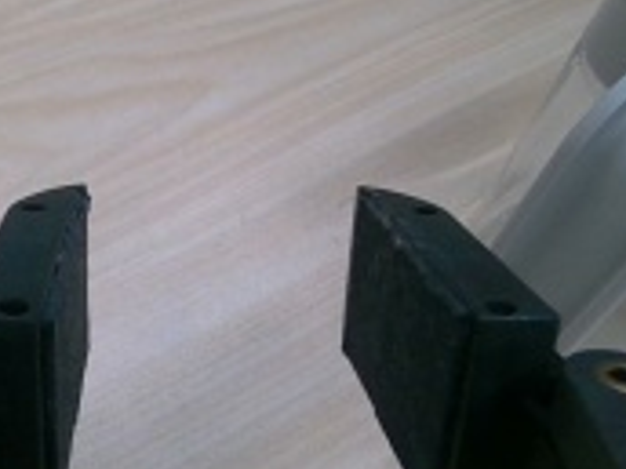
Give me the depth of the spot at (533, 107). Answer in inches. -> 11
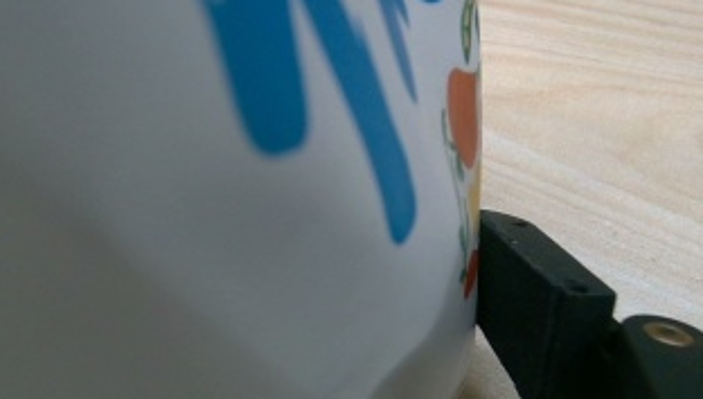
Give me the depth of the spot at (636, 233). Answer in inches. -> 5
